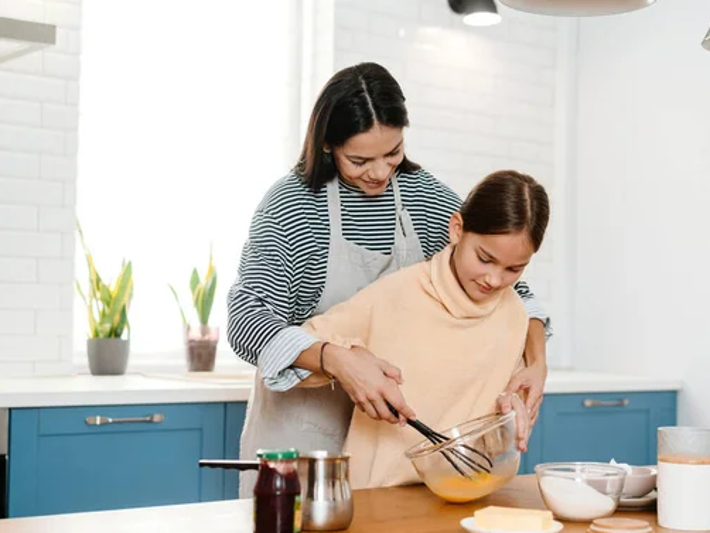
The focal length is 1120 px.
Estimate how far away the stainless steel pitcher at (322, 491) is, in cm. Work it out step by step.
Opposite edges: (323, 452), (328, 532)
Actual span ≈ 13.0 cm
Span in the image = √((328 − 323)² + (532 − 452)²) = 80 px
Depth = focal length × actual span / span in the image = 1120 × 13.0 / 80 = 182.0 cm
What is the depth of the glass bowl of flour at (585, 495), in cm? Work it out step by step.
Opposite edges: (536, 480), (624, 480)
Actual span ≈ 15.7 cm
Span in the image = 624 − 536 = 88 px
Depth = focal length × actual span / span in the image = 1120 × 15.7 / 88 = 199.8 cm
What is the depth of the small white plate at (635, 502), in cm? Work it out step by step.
Opposite edges: (618, 507), (657, 498)
Actual span ≈ 7.5 cm
Span in the image = √((657 − 618)² + (507 − 498)²) = 40 px
Depth = focal length × actual span / span in the image = 1120 × 7.5 / 40 = 210.0 cm
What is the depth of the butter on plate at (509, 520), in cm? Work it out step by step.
Opposite edges: (473, 516), (553, 522)
Actual span ≈ 12.9 cm
Span in the image = √((553 − 473)² + (522 − 516)²) = 80 px
Depth = focal length × actual span / span in the image = 1120 × 12.9 / 80 = 180.6 cm
